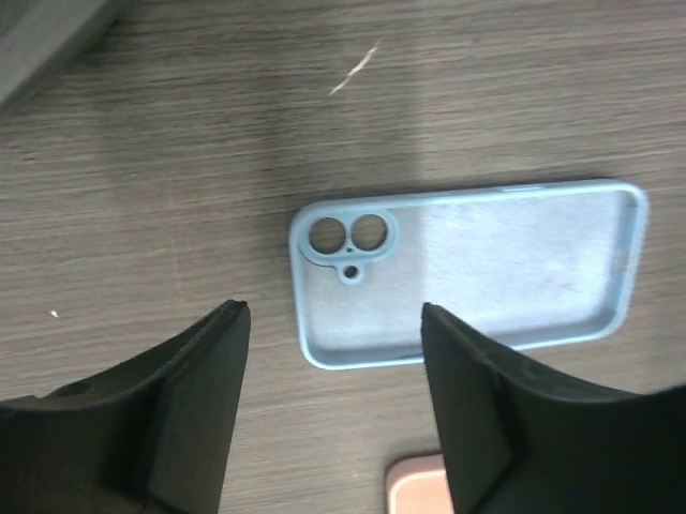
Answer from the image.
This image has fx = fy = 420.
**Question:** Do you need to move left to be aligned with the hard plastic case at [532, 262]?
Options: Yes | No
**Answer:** No

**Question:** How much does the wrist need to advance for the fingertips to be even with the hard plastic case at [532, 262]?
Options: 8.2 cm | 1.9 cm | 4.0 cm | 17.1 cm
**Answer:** 4.0 cm

